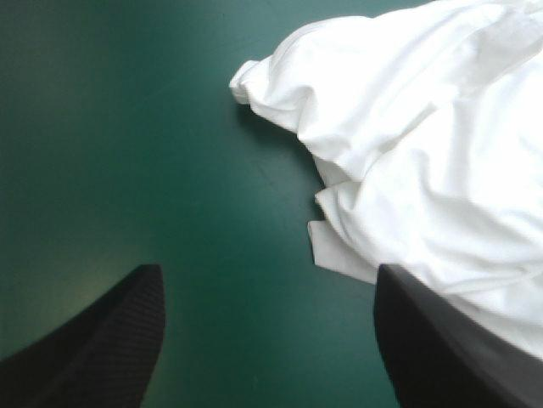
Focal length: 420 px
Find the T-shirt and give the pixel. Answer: (424,144)
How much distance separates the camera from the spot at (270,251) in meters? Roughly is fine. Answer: about 0.32 meters
